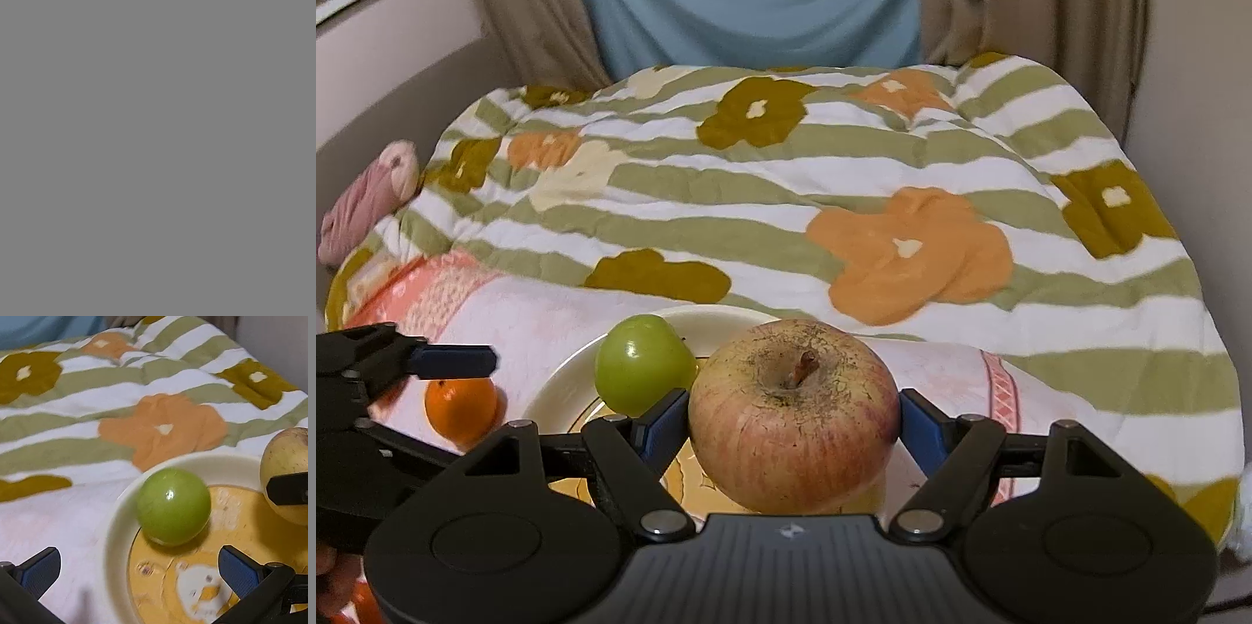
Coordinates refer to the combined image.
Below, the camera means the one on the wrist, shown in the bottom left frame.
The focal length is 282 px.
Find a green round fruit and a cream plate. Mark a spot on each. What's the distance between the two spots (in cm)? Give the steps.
Green round fruit: at (173, 506), depth ≈ 19.2 cm
Cream plate: at (123, 512), depth ≈ 20.7 cm
Offset across the image ≈ 3.5 cm
Depth offset = 20.7 − 19.2 = 1.5 cm
Distance = √(offset across the image² + depth offset²) = √(3.5² + 1.5²) = 3.8 cm
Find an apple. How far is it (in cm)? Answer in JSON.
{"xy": [300, 459], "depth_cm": 15.5}
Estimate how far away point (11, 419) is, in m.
0.636
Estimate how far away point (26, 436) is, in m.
0.602
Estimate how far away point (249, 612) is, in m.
0.070
